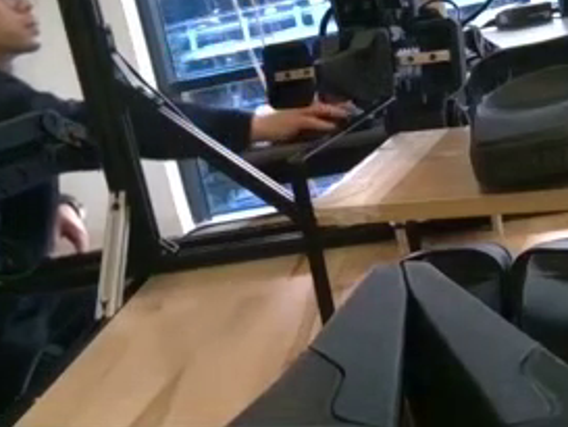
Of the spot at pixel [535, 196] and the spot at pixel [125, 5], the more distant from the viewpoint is the spot at pixel [125, 5].
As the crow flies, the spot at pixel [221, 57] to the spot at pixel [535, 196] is 3633 mm.
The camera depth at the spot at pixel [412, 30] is 575 mm.
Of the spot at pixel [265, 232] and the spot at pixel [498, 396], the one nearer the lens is the spot at pixel [498, 396].
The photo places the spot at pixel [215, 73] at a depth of 3887 mm.
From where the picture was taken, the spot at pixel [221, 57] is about 3852 mm away.
